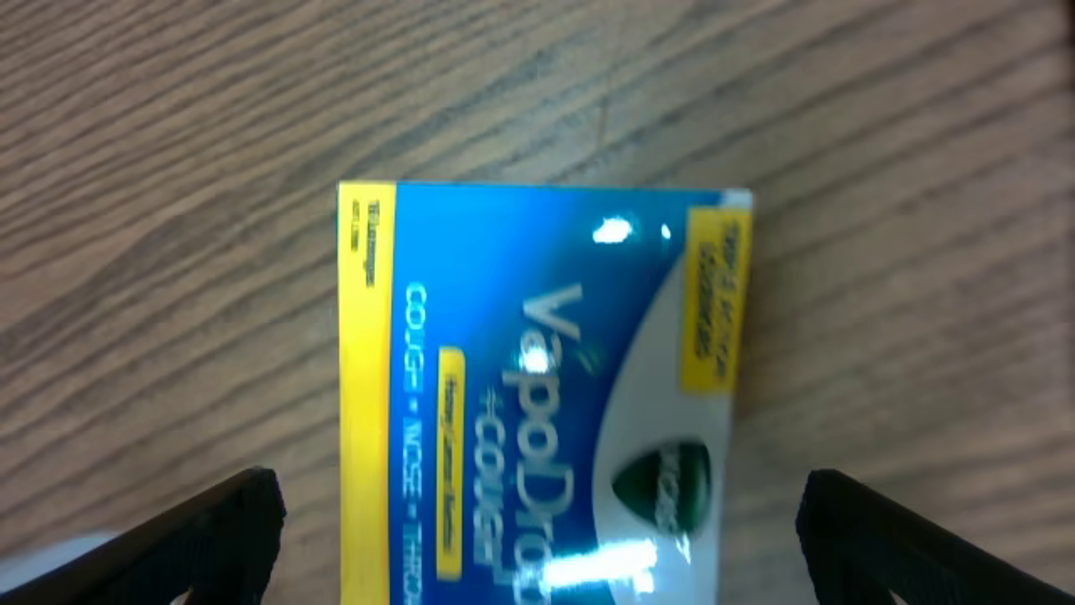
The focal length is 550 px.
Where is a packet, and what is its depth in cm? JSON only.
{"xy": [543, 299], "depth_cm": 10.3}
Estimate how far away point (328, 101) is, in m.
0.14
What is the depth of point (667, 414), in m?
0.10
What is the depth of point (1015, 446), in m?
0.13
